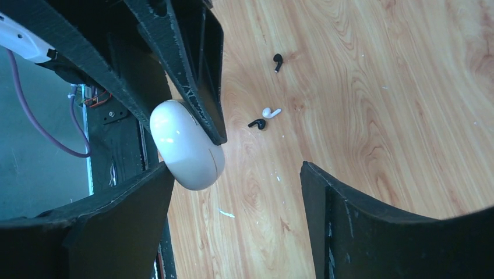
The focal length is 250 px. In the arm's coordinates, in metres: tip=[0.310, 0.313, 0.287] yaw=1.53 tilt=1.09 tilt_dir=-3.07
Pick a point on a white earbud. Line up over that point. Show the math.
White earbud: at (268, 114)
Going straight down, the gripper lands at: (279, 181)
Error right in the image ≈ -0.014 m
Error up in the image ≈ 0.112 m
Image right, in the arm's axes = (cos(yaw), sin(yaw)) = (cos(1.53), sin(1.53)) = (0.041, 0.999)
Image up, in the arm's axes = (-sin(yaw), cos(yaw)) = (-0.999, 0.041)
Move = error right × image right + error up × image up = -0.014 × (0.041, 0.999) + 0.112 × (-0.999, 0.041) = (-0.112, -0.009) m
Target = tip + move = (0.310, 0.313) + (-0.112, -0.009) = (0.198, 0.304) m
Length of the move = √((-0.112)² + (-0.009)²) = 0.112 m
Lined up already (within 0.02 m)? 0.112 ≥ 0.02, so no
